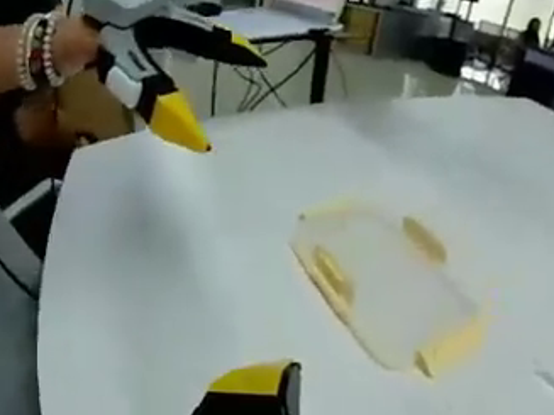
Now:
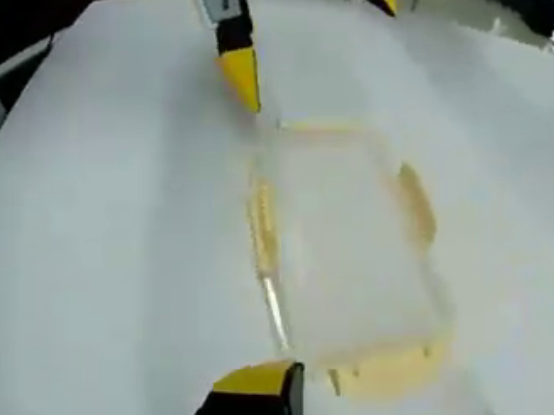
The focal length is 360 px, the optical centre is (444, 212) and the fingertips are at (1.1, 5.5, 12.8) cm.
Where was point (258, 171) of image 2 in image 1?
[303, 248]
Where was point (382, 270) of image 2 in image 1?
[419, 290]
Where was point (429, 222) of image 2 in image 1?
[439, 250]
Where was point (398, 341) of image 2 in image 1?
[447, 335]
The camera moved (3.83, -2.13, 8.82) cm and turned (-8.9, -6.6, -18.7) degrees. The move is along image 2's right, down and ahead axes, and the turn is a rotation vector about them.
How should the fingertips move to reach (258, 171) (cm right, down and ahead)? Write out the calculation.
In image 1: (303, 248)
Lens distortion: too large to triangulate
Depth by eye ≈ 22.5 cm
Right of the camera ≈ -13.0 cm
Down from the camera ≈ -2.8 cm
Offset = (right, down, depth) - fingertips = (-13.0, -2.8, 22.5) - (1.1, 5.5, 12.8) = (-14.1, -8.3, 9.7) cm
Between the fingers? no
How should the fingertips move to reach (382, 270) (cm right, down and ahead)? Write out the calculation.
In image 1: (419, 290)
Lens distortion: small
Corrected for the turn = (419, 290) rotated by (8.9, 6.6, 18.7) degrees = (446, 228)
Disparity in x = 446 - 382 = 64 px
Pixels from centre = 446 - 444 = 2 px
Depth = (focal length * move right - pixels from centre * move ahead) / disparity = (360 * 3.83 - 2 * 8.82) / 64 = (1378.8 - 17.64) / 64 = 1361.16 / 64 = 21.3 cm
Right of the camera ≈ -3.8 cm
Down from the camera ≈ 3.5 cm
Offset = (right, down, depth) - fingertips = (-3.8, 3.5, 21.3) - (1.1, 5.5, 12.8) = (-4.9, -2.0, 8.5) cm
Between the fingers? no
